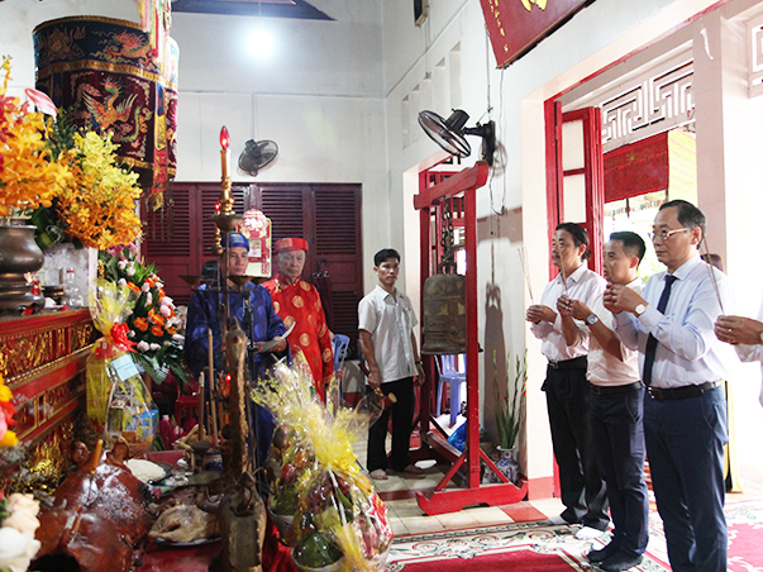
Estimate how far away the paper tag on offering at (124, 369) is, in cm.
182.7
